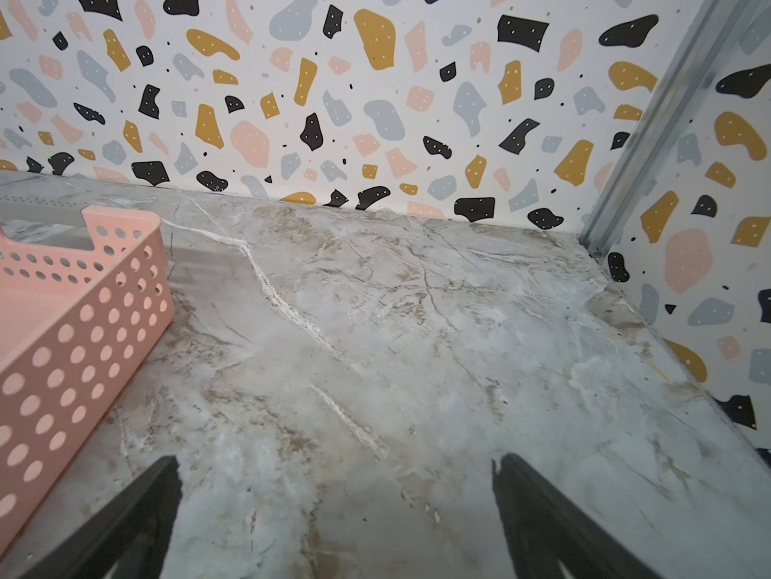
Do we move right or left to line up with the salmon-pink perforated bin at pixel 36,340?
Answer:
Left.
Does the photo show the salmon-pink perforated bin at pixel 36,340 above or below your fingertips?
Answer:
Above.
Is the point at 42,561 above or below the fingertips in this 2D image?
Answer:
Below.
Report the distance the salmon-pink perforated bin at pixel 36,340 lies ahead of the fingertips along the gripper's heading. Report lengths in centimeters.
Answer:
6.2 cm.
